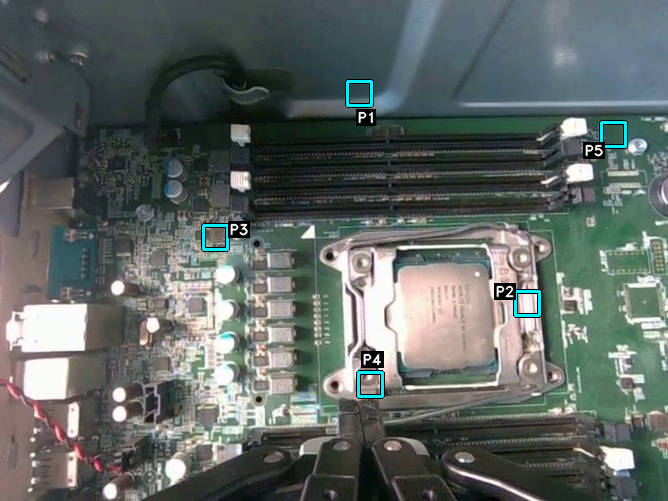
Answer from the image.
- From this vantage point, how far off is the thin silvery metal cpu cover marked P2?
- about 17.5 cm
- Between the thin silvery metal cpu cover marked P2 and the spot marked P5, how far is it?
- about 9.5 cm
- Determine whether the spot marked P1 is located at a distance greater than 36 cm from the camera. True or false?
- false
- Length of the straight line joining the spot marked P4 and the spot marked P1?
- about 12.4 cm
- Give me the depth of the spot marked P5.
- about 19.4 cm
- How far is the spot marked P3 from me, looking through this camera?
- about 18.1 cm
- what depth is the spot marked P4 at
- about 16.9 cm
